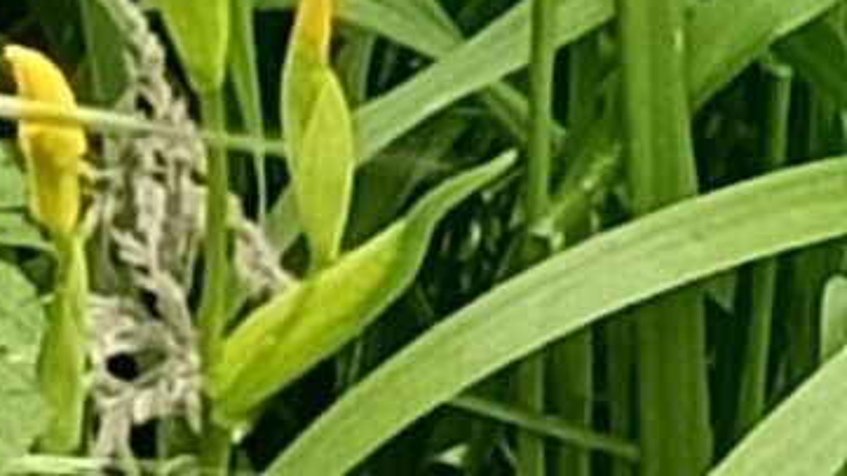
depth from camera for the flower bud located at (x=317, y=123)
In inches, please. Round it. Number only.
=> 42
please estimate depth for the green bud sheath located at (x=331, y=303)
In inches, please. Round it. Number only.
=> 42
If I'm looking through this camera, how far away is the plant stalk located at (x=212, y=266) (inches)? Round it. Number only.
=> 41
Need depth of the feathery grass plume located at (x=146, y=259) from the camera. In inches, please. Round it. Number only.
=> 42
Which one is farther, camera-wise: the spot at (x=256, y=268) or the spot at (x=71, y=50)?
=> spot at (x=71, y=50)
